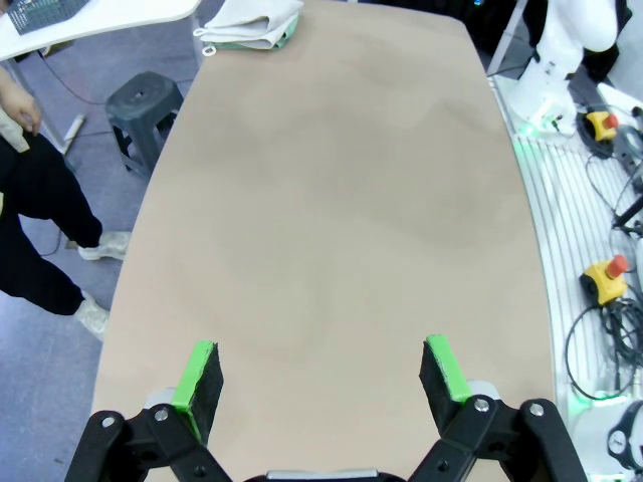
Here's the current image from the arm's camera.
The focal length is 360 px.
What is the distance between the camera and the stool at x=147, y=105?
1232 mm.

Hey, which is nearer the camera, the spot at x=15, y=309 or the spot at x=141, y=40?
The spot at x=15, y=309.

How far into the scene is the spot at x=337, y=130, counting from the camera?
568 mm.

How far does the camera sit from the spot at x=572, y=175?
746 mm.

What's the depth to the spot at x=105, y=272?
1378 mm.

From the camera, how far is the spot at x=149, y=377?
388 mm.

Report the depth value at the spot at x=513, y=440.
86 mm.

